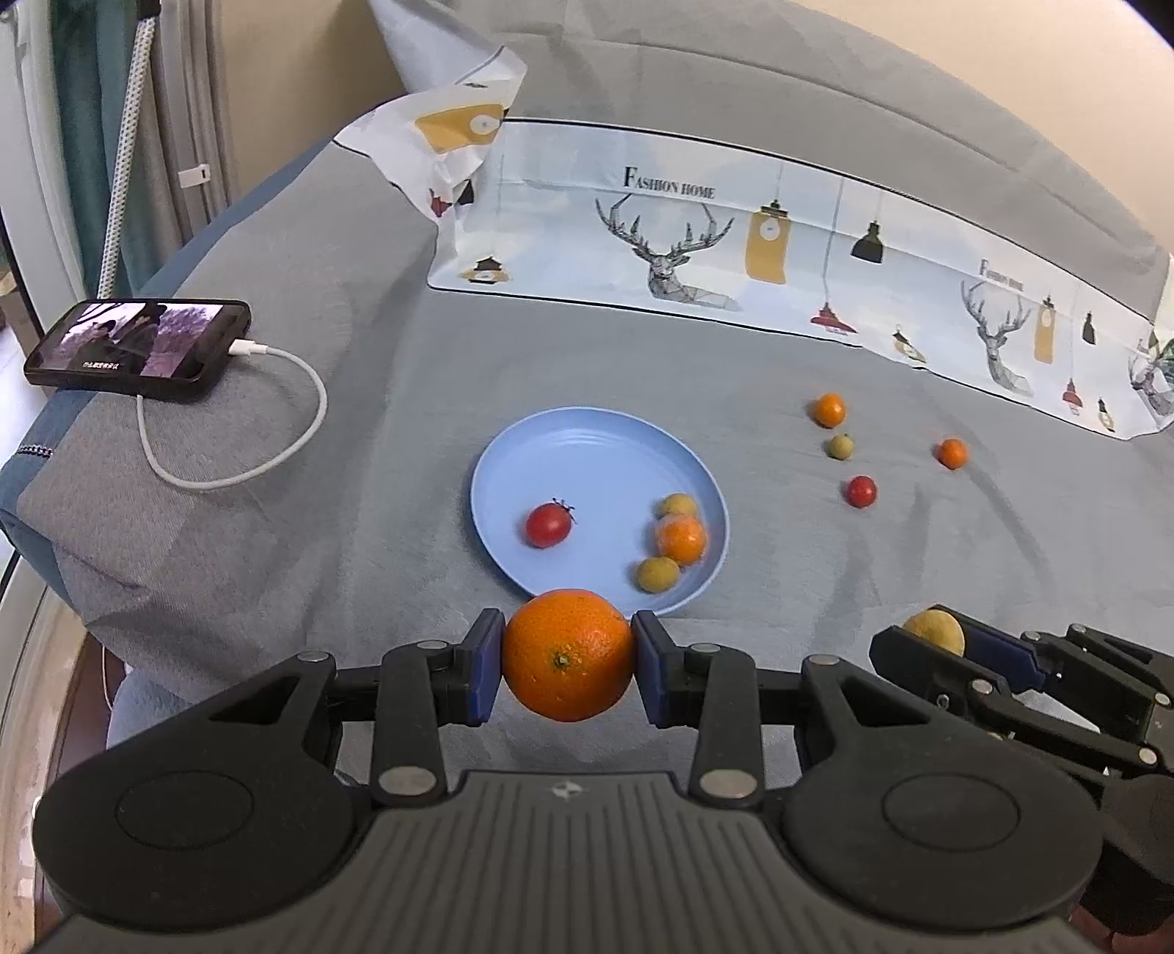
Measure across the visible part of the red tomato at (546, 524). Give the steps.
Actual size: about 3.5 cm
Edges: (525, 533), (571, 515)
Apparent size = sqrt((571 - 525)^2 + (533 - 515)^2) = 49 px
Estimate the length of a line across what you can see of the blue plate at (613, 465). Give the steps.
Actual size: about 19.6 cm
Edges: (472, 480), (728, 538)
Apparent size = sqrt((728 - 472)^2 + (538 - 480)^2) = 262 px
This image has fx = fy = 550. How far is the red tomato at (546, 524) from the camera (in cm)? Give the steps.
Depth = focal length * actual size / apparent size = 550 * 3.5 / 49 = 39.3 cm
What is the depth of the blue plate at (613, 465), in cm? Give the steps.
Depth = focal length * actual size / apparent size = 550 * 19.6 / 262 = 41.1 cm
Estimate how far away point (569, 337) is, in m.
0.57
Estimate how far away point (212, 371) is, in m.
0.24
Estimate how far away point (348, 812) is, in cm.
5.2
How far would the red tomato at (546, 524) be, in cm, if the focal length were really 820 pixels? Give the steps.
Depth = focal length * actual size / apparent size = 820 * 3.5 / 49 = 58.6 cm
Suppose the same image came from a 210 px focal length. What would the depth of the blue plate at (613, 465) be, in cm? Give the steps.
Depth = focal length * actual size / apparent size = 210 * 19.6 / 262 = 15.7 cm
